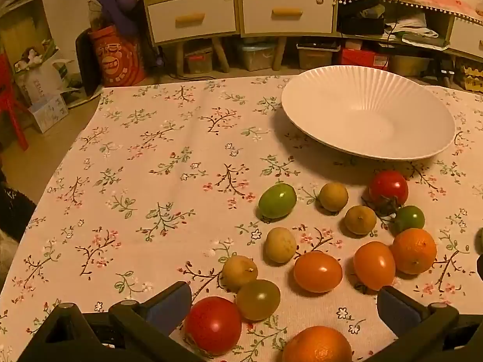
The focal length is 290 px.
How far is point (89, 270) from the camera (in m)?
0.224
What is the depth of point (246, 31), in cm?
100.7
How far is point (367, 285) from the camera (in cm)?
21.1
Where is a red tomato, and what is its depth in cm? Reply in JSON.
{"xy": [211, 321], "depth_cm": 17.4}
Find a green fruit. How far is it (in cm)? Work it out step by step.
Pixel: (278, 200)
Edge pixels: (260, 212), (294, 191)
Apparent size = sqrt((294 - 260)^2 + (212 - 191)^2) = 40 px
Real size ≈ 3.5 cm
Distance = focal length * real size / apparent size = 290 * 3.5 / 40 = 25.4 cm
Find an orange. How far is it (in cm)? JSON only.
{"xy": [413, 247], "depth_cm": 20.5}
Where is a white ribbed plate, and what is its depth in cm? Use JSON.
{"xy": [367, 112], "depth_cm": 36.0}
